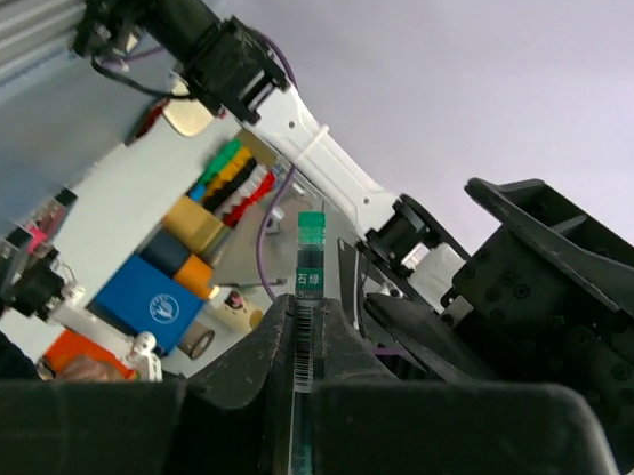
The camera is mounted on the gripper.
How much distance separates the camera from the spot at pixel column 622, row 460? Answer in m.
Close to 0.168m.
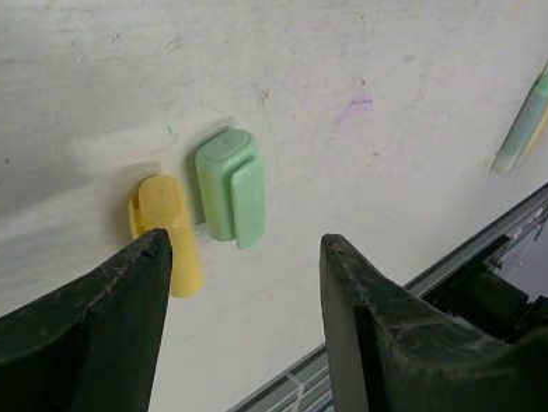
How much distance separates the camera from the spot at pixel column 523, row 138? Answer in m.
Close to 0.468m.
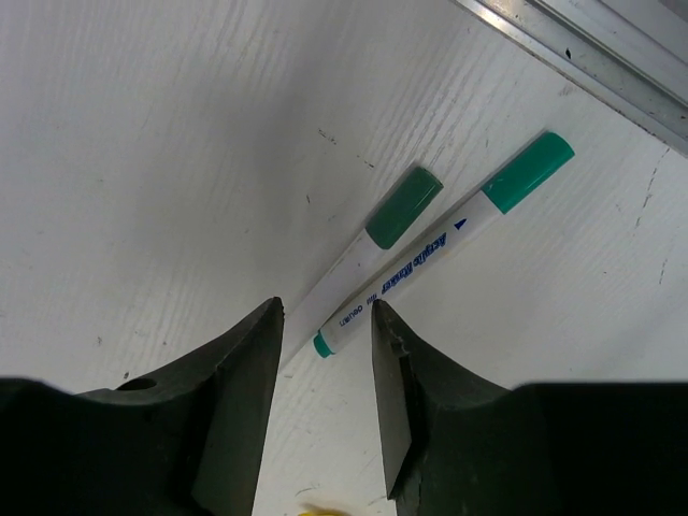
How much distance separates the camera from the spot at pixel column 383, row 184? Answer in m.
Close to 0.154m.
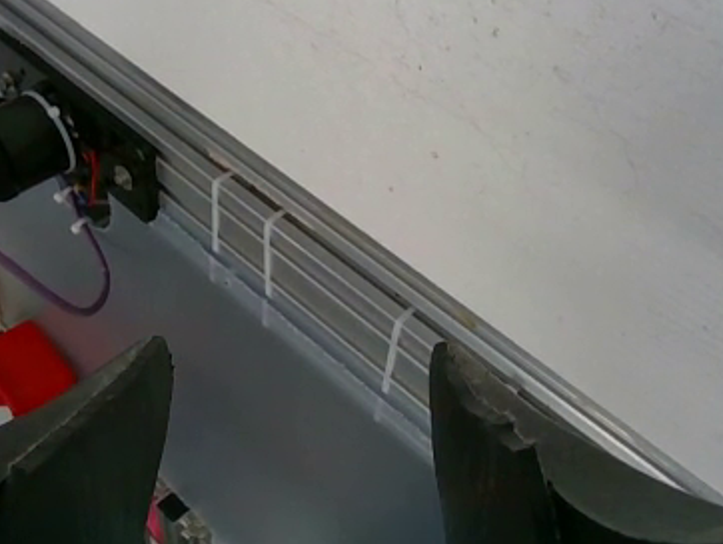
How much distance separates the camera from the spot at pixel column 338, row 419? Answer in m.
Close to 0.524m.
